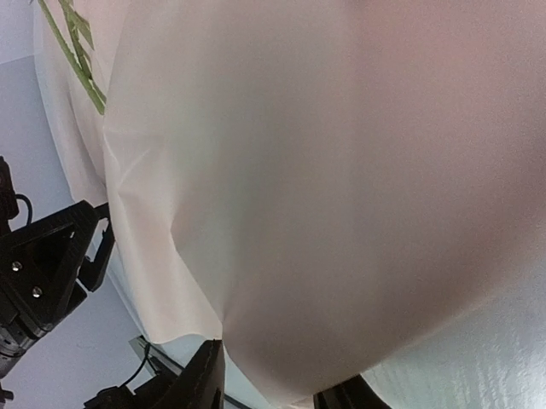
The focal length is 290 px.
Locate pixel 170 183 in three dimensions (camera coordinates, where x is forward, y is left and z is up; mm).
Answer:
(121, 41, 9)

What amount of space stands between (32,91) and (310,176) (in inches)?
31.46

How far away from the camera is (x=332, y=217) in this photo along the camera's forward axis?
6.9 centimetres

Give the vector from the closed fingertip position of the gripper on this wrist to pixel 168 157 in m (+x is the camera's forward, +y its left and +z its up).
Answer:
(0.020, 0.042, 0.071)

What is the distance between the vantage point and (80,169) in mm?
323

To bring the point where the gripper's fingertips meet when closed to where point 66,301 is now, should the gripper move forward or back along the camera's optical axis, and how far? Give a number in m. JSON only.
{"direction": "forward", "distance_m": 0.055}

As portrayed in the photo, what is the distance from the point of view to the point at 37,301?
135mm

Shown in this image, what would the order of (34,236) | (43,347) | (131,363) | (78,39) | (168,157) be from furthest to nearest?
(131,363), (43,347), (78,39), (34,236), (168,157)

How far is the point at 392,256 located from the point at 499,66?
0.044 meters

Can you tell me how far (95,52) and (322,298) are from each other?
0.599ft

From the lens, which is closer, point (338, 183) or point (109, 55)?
point (338, 183)

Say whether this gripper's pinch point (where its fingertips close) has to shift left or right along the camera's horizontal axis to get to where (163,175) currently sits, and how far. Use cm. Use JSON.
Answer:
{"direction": "left", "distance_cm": 4.7}

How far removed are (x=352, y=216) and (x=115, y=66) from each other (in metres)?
0.135

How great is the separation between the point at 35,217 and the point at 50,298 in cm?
49.5

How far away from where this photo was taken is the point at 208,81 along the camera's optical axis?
0.081 m

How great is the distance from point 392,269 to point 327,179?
0.084 feet

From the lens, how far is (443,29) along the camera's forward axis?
3.6 centimetres

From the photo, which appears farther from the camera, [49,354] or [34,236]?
[49,354]

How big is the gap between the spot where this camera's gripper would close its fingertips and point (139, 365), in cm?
59.1

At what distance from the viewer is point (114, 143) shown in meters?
0.126

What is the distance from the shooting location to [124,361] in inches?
20.19

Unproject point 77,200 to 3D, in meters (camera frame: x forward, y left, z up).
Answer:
(0.480, 0.360, 0.008)

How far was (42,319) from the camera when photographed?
0.133m

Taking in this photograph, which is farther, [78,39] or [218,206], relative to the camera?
[78,39]

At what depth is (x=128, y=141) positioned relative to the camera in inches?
4.87

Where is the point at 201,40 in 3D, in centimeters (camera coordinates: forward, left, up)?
(7.6, 1.9, 4.8)

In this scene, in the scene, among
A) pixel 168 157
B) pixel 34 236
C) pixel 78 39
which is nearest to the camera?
pixel 168 157
